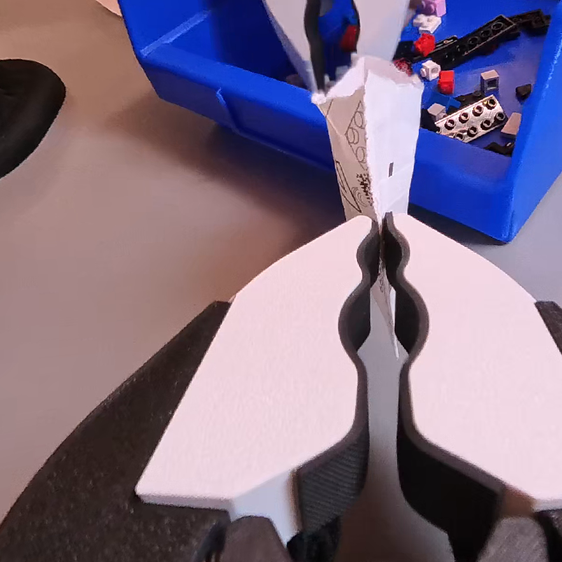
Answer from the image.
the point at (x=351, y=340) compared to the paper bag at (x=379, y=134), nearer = point at (x=351, y=340)
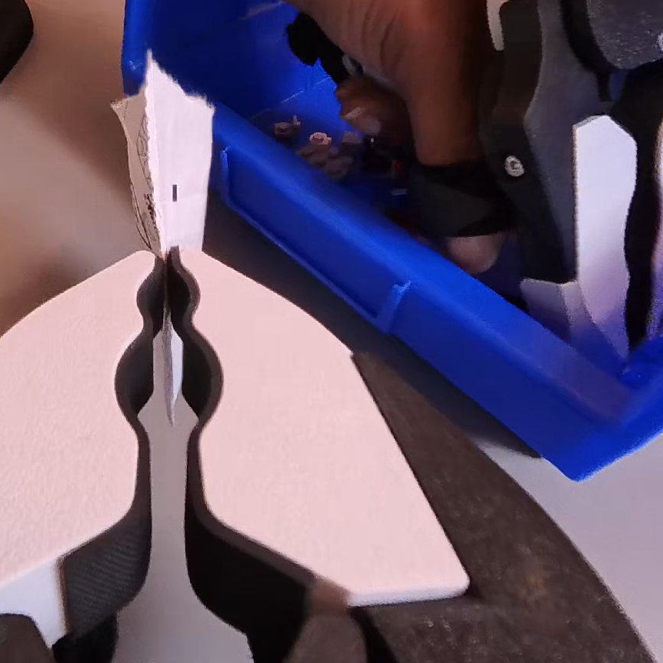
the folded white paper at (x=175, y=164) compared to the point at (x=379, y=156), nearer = folded white paper at (x=175, y=164)
